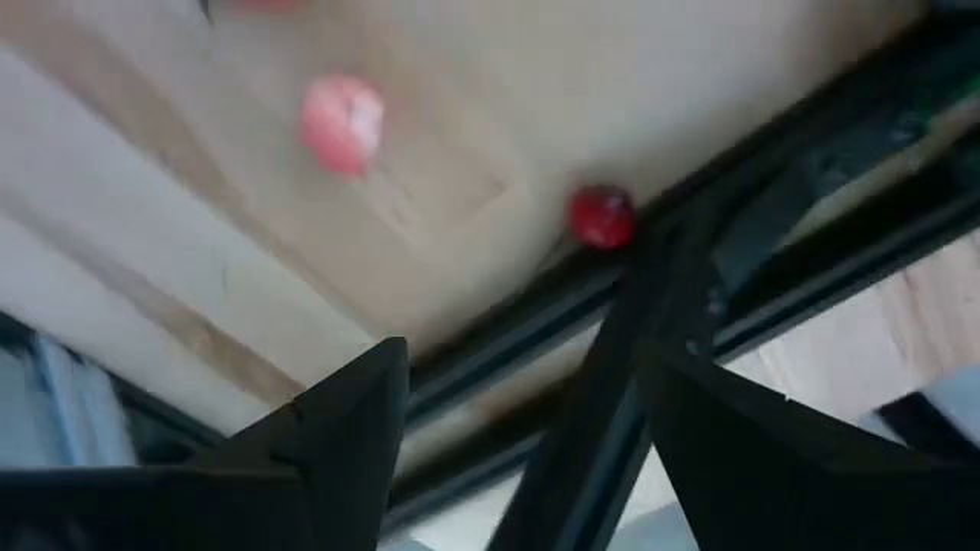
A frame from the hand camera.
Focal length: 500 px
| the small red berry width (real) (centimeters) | 2.2 |
